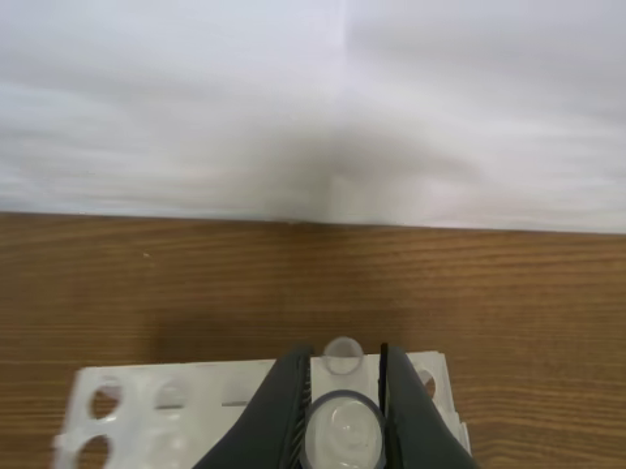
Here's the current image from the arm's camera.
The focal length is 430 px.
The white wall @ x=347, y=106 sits 26.8 cm from the camera.
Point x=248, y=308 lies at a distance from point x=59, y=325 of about 13.5 cm.
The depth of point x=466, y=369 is 29.5 cm.
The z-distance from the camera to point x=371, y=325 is 31.6 cm.
